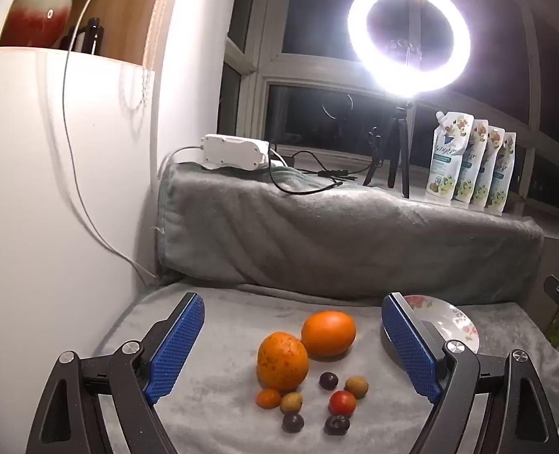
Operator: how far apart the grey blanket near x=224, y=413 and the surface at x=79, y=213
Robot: Straight line: 29.5 cm.
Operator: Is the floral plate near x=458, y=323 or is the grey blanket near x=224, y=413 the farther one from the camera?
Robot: It's the floral plate.
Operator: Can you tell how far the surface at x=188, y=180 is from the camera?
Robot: 41.0 cm, roughly.
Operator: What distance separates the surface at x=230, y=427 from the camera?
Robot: Maybe 20.7 cm.
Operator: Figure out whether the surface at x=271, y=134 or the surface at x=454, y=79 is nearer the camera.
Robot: The surface at x=454, y=79 is closest.
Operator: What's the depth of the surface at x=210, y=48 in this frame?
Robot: It's about 49.2 cm away.
